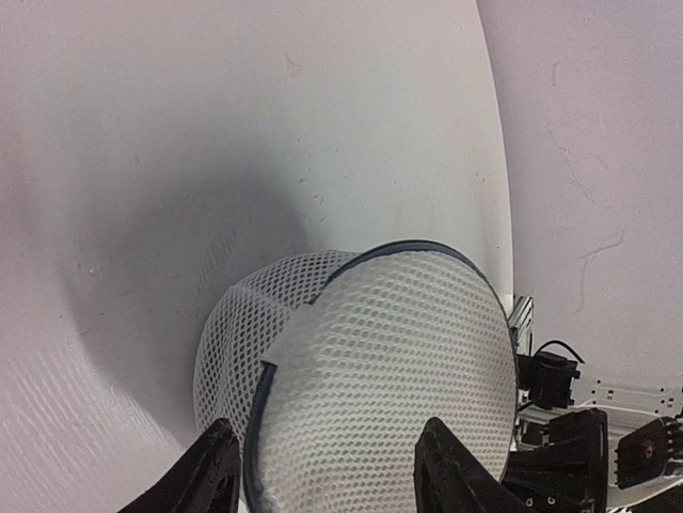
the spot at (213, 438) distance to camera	8 cm
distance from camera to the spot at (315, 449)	11 cm
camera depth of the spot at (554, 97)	54 cm
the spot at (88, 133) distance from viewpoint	15 cm
